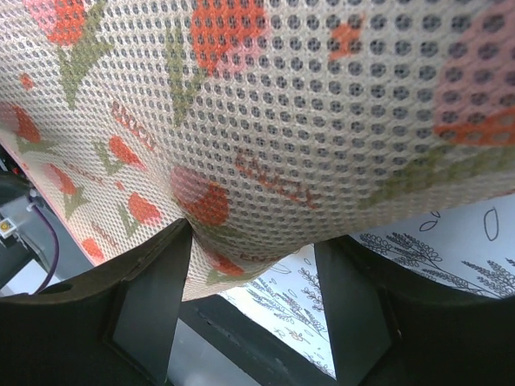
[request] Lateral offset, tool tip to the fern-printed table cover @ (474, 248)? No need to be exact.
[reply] 0.08 m right.
